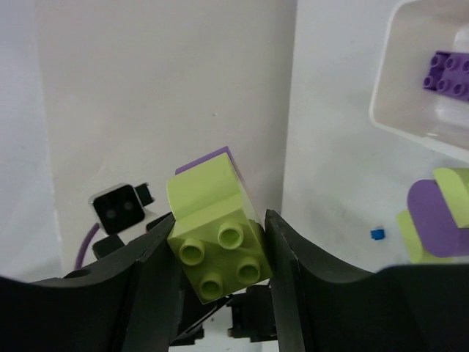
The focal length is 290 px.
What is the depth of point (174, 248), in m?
0.112
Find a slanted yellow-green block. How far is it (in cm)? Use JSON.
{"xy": [215, 240], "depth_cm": 11.0}
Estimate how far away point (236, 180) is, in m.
0.123
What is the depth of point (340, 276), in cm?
6.4
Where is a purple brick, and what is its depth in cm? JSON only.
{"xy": [443, 240], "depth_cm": 21.4}
